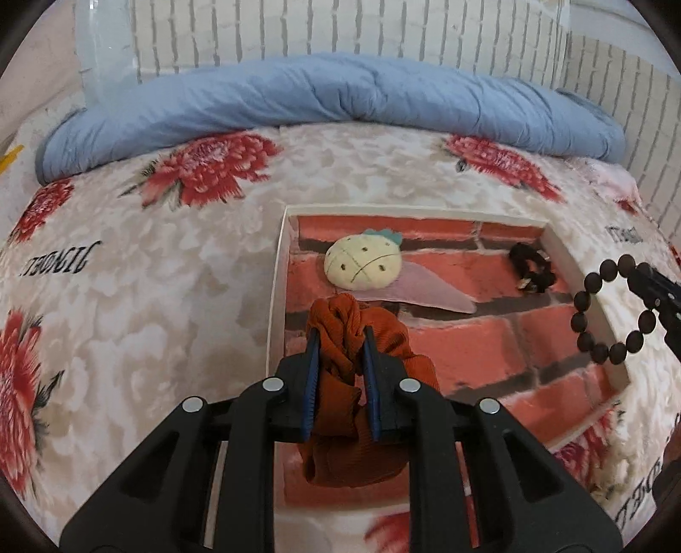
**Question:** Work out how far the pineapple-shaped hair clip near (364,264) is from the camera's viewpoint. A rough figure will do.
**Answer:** 19 centimetres

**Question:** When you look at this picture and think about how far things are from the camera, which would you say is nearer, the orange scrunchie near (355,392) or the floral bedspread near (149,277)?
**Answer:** the orange scrunchie

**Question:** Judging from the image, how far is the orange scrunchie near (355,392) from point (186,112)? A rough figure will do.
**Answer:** 59 centimetres

